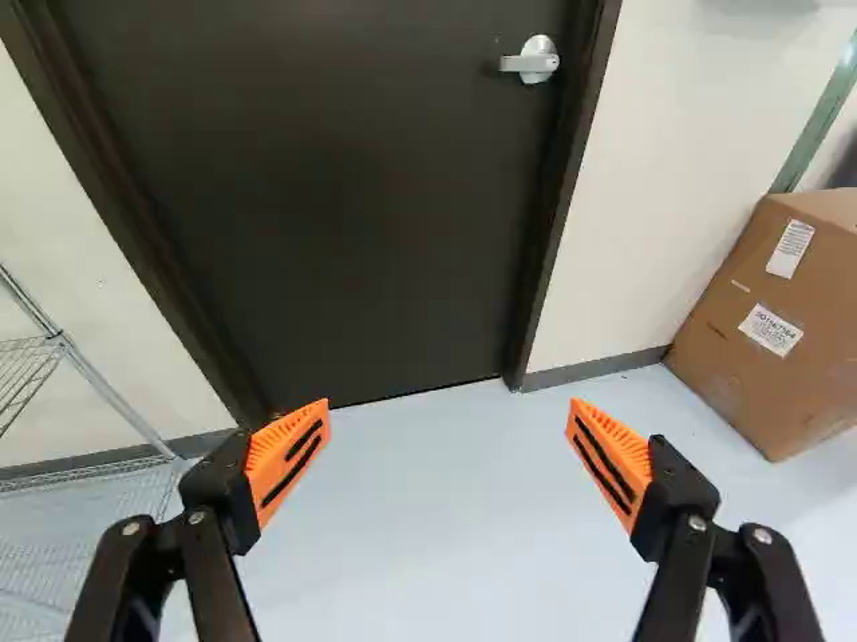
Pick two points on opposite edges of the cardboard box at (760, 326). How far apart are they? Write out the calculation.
Physical size ≈ 81.3 cm
Opposite edges: (760, 201), (760, 450)
Apparent size = 450 - 201 = 249 px
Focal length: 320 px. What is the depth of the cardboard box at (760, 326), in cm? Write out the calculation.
Depth = focal length × physical size / apparent size = 320 × 81.3 / 249 = 104.5 cm
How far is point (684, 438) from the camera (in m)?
1.111
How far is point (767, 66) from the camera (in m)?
0.736
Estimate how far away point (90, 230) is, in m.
0.642
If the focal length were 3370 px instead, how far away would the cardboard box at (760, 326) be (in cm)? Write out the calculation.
Depth = focal length × physical size / apparent size = 3370 × 81.3 / 249 = 1100.3 cm
